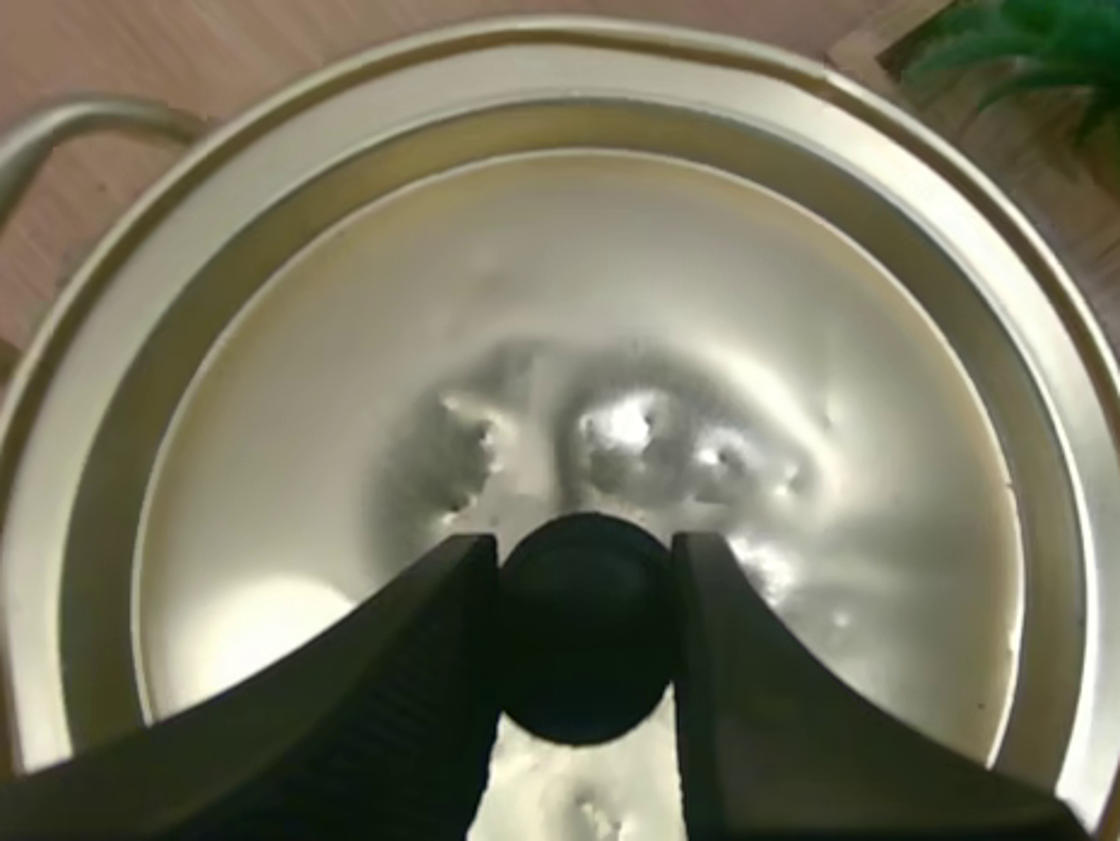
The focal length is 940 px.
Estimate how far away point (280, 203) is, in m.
0.14
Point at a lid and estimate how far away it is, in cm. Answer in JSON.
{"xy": [622, 340], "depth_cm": 14.7}
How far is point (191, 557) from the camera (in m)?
0.14
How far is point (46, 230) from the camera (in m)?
0.22
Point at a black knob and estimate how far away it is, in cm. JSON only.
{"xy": [584, 634], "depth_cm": 11.5}
